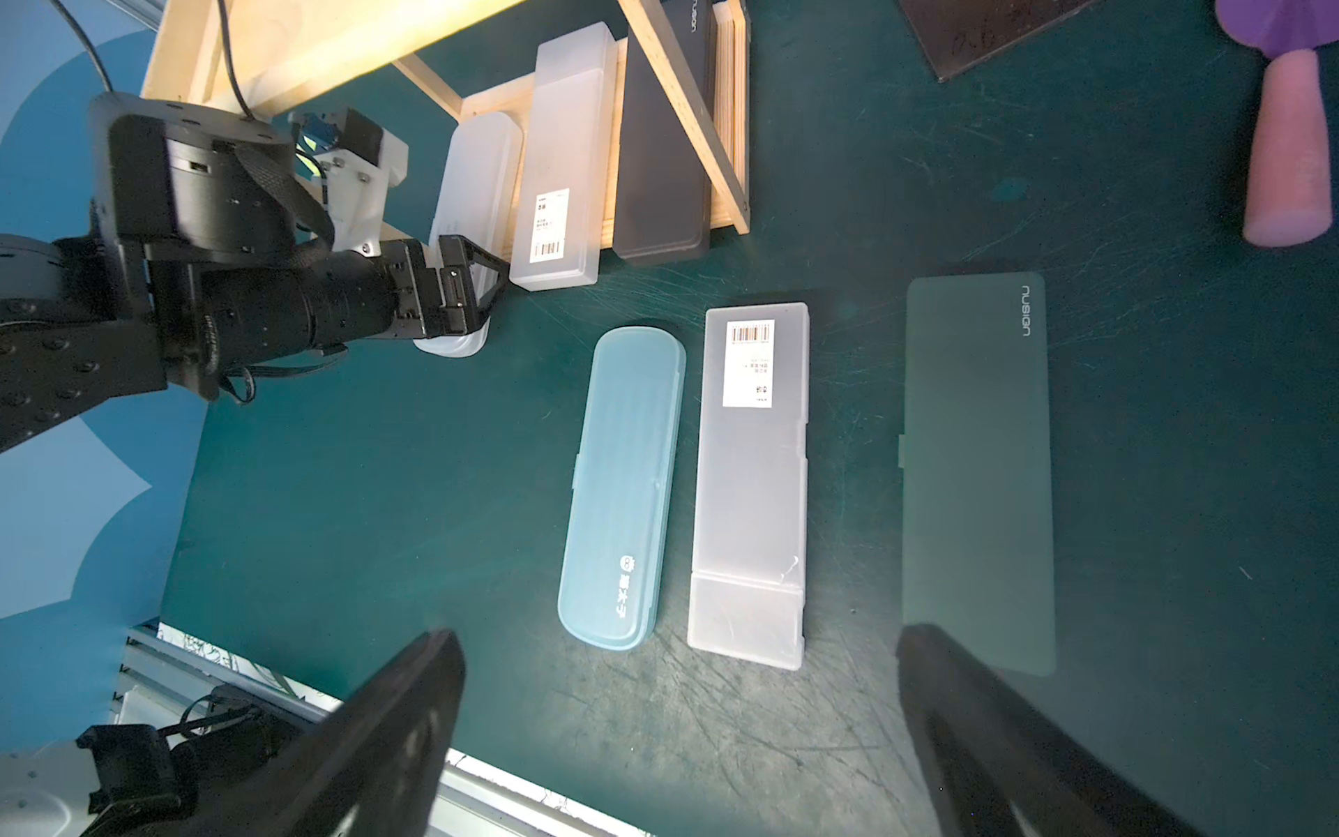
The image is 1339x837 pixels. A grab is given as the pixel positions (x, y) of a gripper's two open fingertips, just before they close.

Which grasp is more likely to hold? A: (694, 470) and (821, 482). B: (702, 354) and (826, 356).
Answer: A

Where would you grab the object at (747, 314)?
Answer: [[692, 470], [822, 477]]

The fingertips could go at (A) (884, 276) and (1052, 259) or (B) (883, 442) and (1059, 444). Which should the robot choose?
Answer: B

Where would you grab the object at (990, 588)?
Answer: [[882, 455], [1061, 465]]

